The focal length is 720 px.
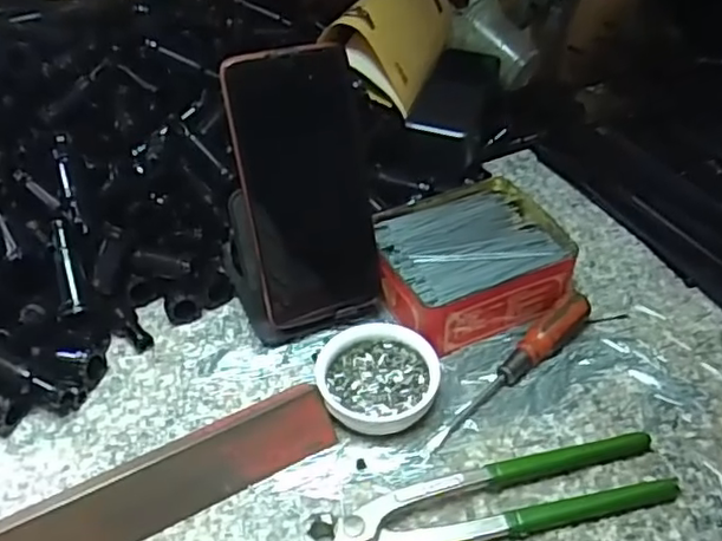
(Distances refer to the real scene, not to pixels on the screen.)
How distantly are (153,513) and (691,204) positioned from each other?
441mm

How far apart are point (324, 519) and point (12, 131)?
362 mm

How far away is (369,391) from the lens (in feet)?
1.433

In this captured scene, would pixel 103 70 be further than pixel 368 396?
Yes

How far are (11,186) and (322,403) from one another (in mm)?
271

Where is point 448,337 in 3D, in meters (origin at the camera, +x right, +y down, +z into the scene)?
(0.056, 0.043, 0.460)

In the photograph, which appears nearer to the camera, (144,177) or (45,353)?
(45,353)

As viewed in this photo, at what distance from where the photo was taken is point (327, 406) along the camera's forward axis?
1.381ft

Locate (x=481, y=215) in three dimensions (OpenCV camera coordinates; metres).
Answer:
(0.088, -0.040, 0.521)

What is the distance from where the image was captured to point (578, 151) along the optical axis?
630 mm

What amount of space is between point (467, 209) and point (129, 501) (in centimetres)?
29.6

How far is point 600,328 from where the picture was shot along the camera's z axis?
485mm

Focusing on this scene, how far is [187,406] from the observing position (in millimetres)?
446

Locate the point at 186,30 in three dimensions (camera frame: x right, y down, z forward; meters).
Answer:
(-0.146, -0.201, 0.605)

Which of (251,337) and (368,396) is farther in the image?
(251,337)

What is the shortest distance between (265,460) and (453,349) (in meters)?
0.141

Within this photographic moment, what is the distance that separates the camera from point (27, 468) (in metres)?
0.418

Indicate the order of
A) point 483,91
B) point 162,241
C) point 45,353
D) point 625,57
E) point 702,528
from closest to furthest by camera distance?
point 702,528 < point 45,353 < point 162,241 < point 483,91 < point 625,57

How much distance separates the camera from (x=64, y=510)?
0.370 m

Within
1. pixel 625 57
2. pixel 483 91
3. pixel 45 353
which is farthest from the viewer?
pixel 625 57

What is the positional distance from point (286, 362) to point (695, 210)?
1.088ft

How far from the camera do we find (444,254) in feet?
1.606

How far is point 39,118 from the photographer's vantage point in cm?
53.5
